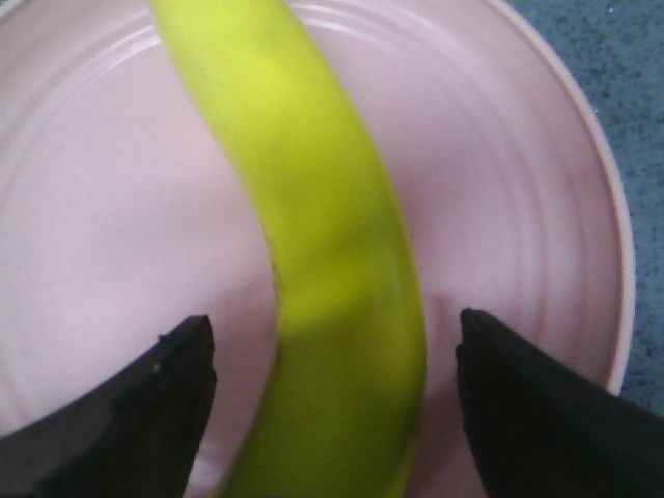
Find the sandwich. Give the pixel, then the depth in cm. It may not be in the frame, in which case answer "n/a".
n/a

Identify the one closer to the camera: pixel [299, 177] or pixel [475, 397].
pixel [475, 397]

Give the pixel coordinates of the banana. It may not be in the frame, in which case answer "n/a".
[322, 258]

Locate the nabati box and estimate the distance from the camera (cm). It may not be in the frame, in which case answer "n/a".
n/a

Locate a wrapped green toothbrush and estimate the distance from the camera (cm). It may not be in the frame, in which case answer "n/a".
n/a

